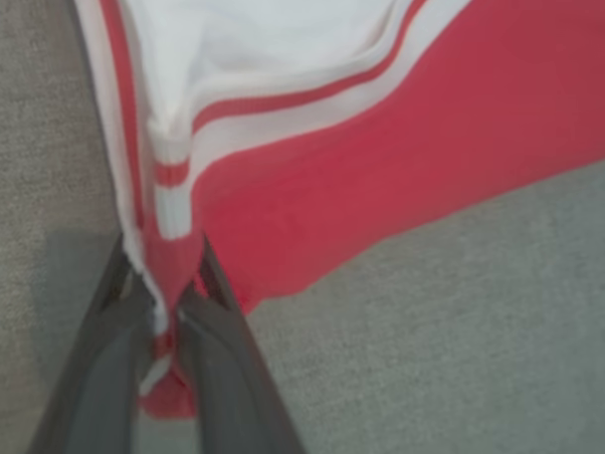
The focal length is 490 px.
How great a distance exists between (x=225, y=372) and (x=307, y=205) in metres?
0.06

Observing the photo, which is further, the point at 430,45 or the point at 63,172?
the point at 430,45

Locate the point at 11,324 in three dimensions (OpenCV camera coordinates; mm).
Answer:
(-64, 23, 102)

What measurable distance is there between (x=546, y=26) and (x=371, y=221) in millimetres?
76

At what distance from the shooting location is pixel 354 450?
144 millimetres

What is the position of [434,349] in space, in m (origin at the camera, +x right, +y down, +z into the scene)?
(0.035, 0.034, 0.154)

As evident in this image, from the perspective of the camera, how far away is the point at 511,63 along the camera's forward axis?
5.74 inches

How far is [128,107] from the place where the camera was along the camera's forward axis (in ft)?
0.32

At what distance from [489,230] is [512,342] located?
3.3 centimetres

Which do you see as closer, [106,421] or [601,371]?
[106,421]

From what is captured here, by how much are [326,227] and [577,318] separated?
0.310ft

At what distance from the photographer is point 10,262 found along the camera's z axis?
0.10 metres

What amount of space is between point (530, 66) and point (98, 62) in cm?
11.8

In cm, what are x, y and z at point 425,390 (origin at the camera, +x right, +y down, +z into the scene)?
(3.2, 4.4, 15.3)

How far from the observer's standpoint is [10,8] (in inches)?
3.97

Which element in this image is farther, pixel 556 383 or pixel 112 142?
pixel 556 383

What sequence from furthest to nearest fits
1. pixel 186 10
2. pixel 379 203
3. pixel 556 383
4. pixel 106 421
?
pixel 556 383 > pixel 379 203 > pixel 186 10 > pixel 106 421

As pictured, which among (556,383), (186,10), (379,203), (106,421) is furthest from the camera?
(556,383)

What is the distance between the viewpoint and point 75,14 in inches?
4.22

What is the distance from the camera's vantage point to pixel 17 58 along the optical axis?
0.10m

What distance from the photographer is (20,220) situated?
10.2cm

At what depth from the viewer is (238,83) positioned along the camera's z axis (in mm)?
104

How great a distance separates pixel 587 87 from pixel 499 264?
0.06 meters
